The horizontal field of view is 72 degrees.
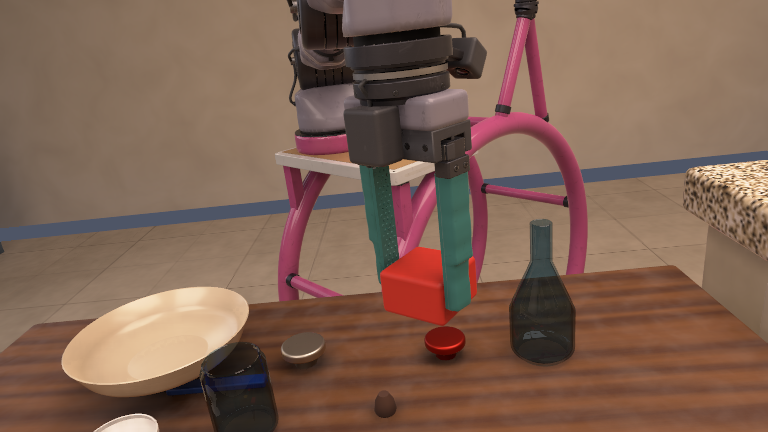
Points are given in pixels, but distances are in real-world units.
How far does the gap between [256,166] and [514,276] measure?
240.8cm

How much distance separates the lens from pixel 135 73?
3.991 meters

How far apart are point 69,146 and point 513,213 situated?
345.2cm

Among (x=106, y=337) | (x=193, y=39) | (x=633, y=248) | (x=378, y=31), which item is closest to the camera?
(x=378, y=31)

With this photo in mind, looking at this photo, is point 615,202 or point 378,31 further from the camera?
point 615,202

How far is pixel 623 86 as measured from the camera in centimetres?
399.0

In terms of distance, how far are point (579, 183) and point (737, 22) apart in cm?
342.7

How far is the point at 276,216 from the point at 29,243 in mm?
1868

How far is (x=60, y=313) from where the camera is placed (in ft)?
9.182

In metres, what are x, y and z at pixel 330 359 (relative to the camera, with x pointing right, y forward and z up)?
(-0.073, 0.722, -0.196)

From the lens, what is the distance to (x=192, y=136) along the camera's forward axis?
415.0 cm

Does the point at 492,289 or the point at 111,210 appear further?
the point at 111,210

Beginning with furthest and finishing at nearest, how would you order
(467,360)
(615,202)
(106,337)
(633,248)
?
1. (615,202)
2. (633,248)
3. (106,337)
4. (467,360)

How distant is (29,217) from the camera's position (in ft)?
14.412

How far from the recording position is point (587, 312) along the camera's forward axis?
2.501 feet

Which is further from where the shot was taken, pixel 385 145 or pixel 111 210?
pixel 111 210

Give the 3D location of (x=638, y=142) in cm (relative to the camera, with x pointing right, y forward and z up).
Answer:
(198.7, 413.3, 57.4)

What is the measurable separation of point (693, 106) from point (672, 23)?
652 mm

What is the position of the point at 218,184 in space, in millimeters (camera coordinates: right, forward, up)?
(-1338, 4281, 255)

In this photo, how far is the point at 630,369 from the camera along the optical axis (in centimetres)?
63.5

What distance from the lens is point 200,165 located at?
4228mm

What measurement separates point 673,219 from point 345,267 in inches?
75.76

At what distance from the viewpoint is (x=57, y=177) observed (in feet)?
14.020
